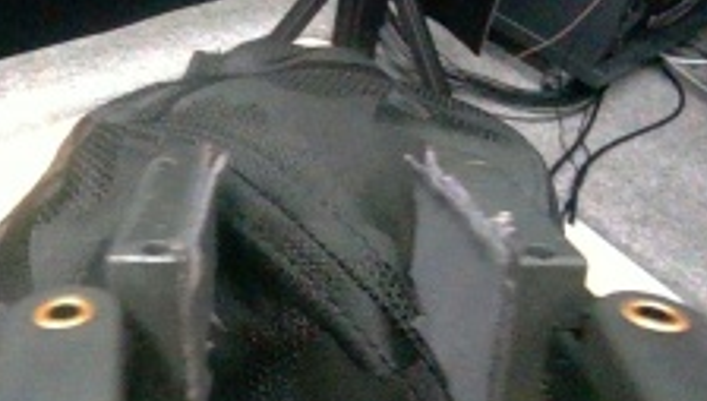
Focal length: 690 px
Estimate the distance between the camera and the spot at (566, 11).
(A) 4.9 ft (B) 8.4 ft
A
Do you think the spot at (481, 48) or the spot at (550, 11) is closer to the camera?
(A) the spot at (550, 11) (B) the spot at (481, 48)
A
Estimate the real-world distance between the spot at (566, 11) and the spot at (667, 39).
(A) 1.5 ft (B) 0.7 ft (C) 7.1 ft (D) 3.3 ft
A
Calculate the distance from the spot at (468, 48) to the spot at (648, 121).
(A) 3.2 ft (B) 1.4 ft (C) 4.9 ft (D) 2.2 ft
B
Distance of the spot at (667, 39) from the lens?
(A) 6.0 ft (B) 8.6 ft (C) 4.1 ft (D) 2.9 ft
A
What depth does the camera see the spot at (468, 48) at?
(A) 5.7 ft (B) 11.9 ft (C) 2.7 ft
A
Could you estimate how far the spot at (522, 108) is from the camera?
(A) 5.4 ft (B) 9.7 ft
A
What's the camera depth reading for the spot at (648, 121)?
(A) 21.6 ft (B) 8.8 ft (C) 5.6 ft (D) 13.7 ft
C
